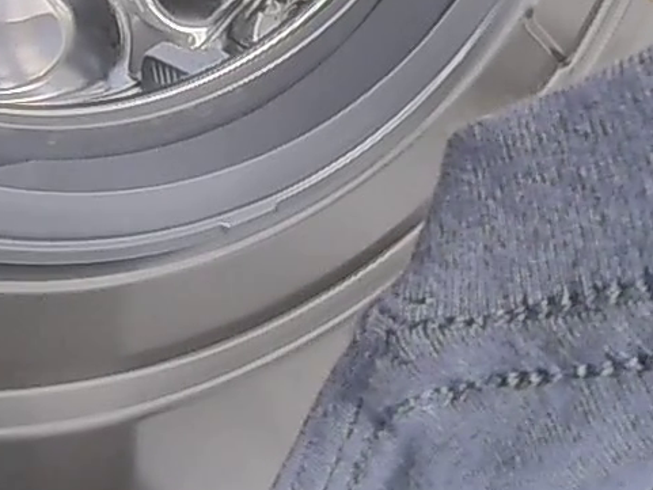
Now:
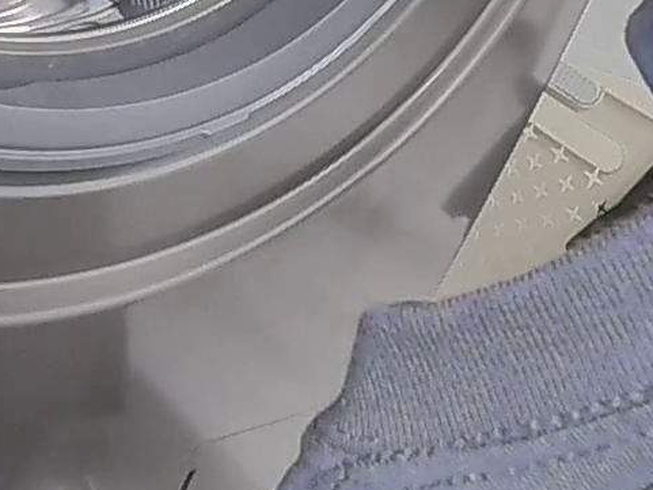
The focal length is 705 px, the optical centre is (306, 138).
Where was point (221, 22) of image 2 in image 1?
[248, 99]
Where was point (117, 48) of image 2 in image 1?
[130, 124]
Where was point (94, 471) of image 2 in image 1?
out of view
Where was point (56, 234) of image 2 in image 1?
[49, 337]
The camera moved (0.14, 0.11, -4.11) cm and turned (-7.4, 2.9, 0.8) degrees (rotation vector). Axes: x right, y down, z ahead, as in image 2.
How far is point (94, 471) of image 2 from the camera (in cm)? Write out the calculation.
Same point in image 1: out of view, so can't triangulate
Depth by eye ~ 36.0 cm
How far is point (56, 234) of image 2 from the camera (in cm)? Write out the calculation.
Same point in image 1: (49, 337)
Lens distortion: too large to triangulate
Depth by eye ~ 27.0 cm
